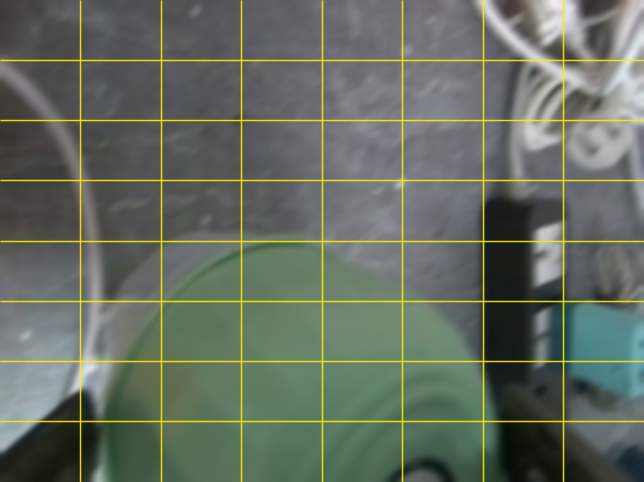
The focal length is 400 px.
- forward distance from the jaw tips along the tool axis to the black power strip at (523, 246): 14.0 cm.
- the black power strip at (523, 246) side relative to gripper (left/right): Right.
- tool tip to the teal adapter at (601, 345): 22.4 cm.
